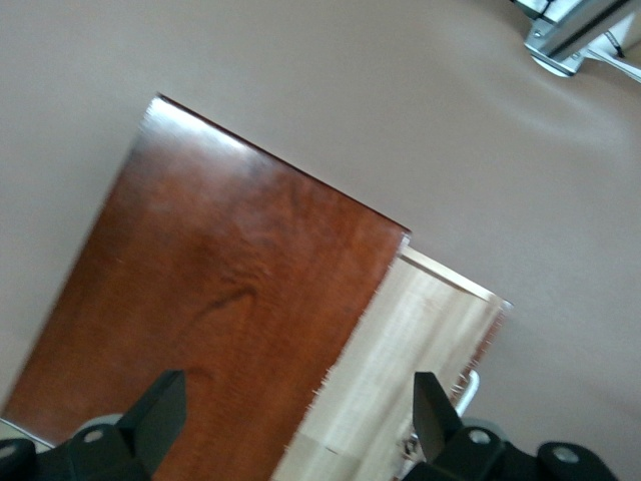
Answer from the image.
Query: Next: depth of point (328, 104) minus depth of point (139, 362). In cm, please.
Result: The depth of point (328, 104) exceeds that of point (139, 362) by 18.6 centimeters.
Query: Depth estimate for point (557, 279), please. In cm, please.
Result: Measured from the camera, point (557, 279) is 54.7 centimeters away.
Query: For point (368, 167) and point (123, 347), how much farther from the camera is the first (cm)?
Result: How much farther point (368, 167) is than point (123, 347) from the camera: 18.9 centimeters.
